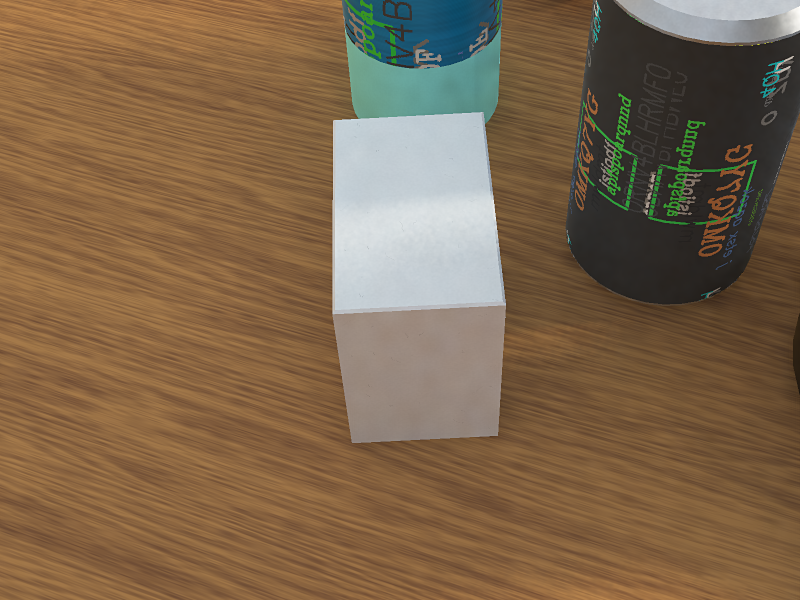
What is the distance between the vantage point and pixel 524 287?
0.39 m

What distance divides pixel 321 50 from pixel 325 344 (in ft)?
0.50

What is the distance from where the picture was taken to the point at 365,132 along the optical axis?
336 mm

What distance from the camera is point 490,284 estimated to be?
0.979 feet

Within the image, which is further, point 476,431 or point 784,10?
point 476,431

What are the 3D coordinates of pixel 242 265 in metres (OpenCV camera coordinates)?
(-0.057, -0.013, 0.398)

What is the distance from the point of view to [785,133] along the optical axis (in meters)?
0.32

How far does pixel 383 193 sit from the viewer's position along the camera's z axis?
32.0 centimetres

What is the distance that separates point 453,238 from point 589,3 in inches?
8.50

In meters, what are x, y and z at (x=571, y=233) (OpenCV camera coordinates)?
(0.060, -0.023, 0.385)

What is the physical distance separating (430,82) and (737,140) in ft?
0.43

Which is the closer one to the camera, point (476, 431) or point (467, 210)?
point (467, 210)

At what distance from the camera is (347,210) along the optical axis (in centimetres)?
31.7

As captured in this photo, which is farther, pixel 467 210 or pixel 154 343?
pixel 154 343

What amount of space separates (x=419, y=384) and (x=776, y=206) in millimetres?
167

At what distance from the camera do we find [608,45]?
30.9 centimetres

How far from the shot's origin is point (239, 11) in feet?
1.60

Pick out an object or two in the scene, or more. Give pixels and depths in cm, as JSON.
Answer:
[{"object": "box", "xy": [417, 277], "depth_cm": 30.1}]
